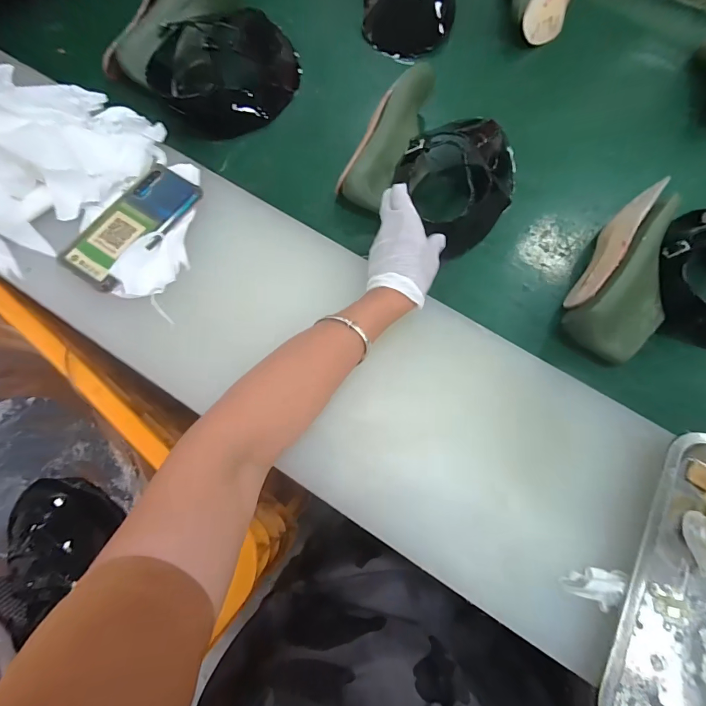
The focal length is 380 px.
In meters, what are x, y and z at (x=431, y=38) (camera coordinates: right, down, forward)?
(0.135, -0.544, 0.650)

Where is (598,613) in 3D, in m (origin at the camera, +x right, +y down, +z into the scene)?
(0.210, 0.223, 0.321)

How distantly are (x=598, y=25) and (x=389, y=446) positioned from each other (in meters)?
0.917

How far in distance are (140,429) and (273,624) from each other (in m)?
0.249

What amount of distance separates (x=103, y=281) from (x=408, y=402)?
13.60 inches

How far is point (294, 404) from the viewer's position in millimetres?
290

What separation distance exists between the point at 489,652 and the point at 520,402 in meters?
0.294

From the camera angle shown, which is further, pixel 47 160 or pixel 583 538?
pixel 47 160

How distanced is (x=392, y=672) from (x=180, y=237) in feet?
1.608

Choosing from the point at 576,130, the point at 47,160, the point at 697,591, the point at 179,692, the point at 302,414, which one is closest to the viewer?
the point at 179,692

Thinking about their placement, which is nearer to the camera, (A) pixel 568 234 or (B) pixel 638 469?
(B) pixel 638 469

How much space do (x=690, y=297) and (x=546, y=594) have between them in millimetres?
376

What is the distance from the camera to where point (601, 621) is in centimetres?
31.9

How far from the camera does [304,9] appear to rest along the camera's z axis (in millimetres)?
660

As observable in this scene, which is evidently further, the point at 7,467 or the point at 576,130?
the point at 576,130

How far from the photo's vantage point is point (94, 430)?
0.395m

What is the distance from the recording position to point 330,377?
1.030ft

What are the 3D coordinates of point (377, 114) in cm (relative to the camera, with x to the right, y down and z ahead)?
(3.3, -31.6, 49.8)

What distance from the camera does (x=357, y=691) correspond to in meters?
0.333

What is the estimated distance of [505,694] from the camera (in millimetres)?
402

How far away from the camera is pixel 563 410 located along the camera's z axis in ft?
1.246

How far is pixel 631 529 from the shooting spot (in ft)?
1.124

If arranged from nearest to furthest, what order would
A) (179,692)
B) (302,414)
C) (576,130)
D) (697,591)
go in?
(179,692), (302,414), (697,591), (576,130)
